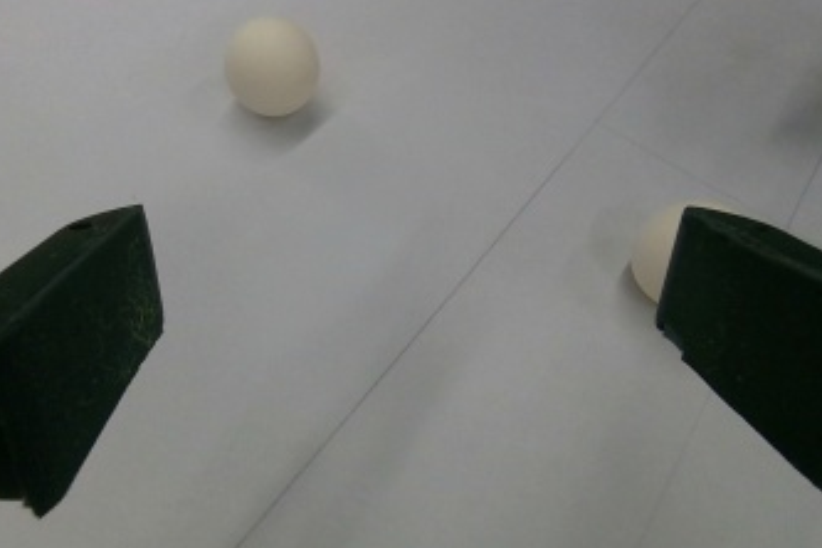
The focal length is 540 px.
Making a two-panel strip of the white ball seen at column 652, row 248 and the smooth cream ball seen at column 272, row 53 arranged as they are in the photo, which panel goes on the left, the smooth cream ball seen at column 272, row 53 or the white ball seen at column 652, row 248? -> The smooth cream ball
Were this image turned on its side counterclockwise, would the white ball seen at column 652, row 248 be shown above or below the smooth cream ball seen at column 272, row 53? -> Above
